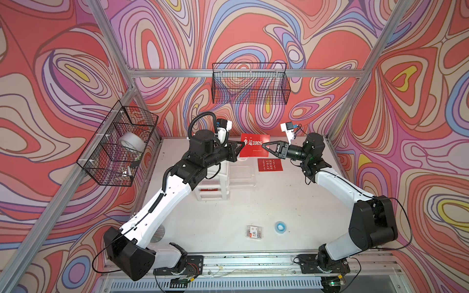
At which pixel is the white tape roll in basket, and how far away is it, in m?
(127, 139), 0.767 m
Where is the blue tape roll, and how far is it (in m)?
(281, 227), 0.846 m
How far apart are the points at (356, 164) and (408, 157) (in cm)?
30.1
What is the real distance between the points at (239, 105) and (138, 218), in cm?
84.4
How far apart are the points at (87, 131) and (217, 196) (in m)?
0.61
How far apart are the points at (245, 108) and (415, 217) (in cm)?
91.5
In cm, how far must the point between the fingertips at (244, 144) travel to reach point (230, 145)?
11.1
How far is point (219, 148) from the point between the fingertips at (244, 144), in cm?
12.7
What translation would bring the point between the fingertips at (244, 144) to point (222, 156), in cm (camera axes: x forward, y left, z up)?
-9.4, 8.0, -4.6
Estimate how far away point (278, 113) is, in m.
1.13
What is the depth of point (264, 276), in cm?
73.0
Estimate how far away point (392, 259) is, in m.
0.78
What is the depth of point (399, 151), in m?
0.73
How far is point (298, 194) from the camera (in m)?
0.98
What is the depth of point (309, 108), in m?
1.11
